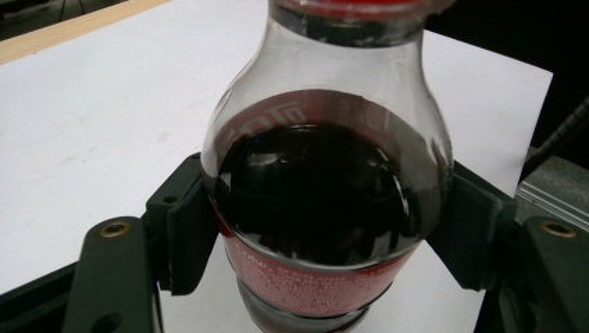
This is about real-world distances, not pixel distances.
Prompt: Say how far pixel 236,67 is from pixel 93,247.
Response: My estimate is 31.5 cm.

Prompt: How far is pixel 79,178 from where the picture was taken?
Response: About 23.8 cm from the camera.

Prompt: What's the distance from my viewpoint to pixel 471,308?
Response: Pixel 471,308 sits about 19.5 cm away.

